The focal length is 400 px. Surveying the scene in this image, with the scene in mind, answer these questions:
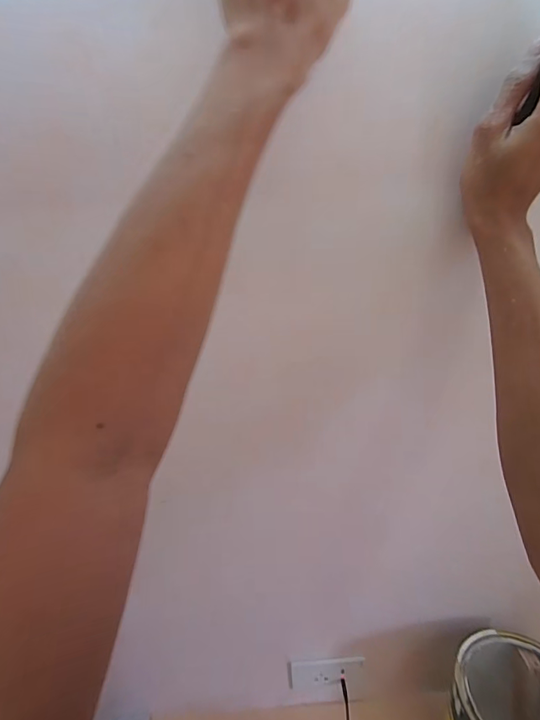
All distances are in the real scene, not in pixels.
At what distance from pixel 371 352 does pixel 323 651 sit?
531 millimetres

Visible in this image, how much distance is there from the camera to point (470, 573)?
2.211ft

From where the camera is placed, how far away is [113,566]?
17.2cm

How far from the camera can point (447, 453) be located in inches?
27.64

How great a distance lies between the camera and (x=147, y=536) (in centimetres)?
73.2

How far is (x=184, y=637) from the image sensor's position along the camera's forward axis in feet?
2.406

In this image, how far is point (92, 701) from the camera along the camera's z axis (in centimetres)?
15.5

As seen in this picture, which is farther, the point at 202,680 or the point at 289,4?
the point at 202,680

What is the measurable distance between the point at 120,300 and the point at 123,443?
2.52 inches

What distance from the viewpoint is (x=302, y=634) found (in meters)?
0.722

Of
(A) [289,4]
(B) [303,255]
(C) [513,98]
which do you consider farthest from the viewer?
(B) [303,255]

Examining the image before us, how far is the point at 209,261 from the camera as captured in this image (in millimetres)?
212

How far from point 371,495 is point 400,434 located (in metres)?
0.127

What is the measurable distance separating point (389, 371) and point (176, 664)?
2.118ft

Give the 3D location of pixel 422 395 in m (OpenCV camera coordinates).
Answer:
(0.266, 0.061, 0.706)

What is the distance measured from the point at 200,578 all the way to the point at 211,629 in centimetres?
9.0

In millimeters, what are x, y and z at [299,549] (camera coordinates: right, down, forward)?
(55, 356, 761)

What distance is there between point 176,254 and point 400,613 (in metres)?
0.753

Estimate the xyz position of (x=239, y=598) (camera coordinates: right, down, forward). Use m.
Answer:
(-0.057, 0.437, 0.746)

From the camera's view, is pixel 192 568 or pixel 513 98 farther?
pixel 192 568

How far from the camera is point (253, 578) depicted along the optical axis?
29.66 inches

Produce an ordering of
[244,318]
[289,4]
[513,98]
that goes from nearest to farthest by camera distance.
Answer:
[289,4] → [513,98] → [244,318]
